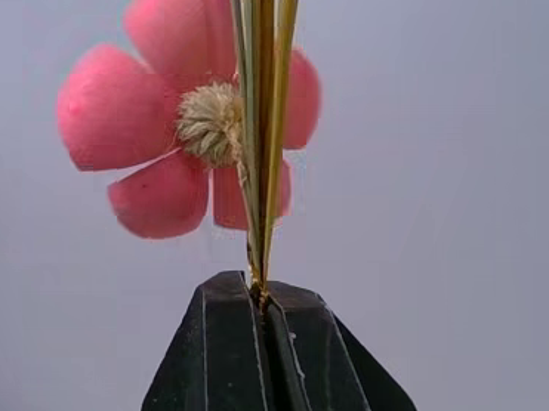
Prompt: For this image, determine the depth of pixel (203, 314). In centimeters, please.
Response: Roughly 8.0 cm from the viewpoint.

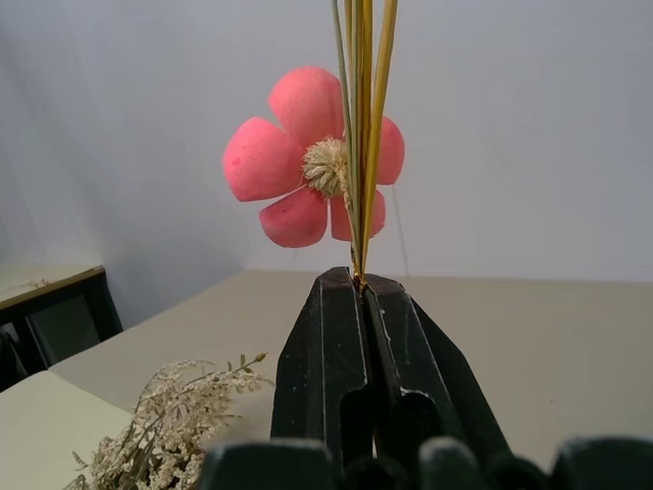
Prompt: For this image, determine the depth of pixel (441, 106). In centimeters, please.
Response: Roughly 51.7 cm from the viewpoint.

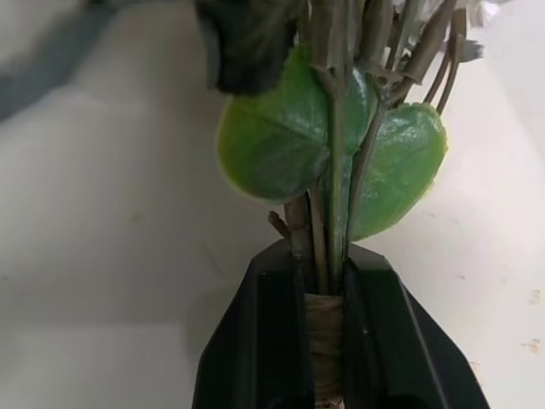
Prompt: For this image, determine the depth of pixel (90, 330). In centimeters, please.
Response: Roughly 9.0 cm from the viewpoint.

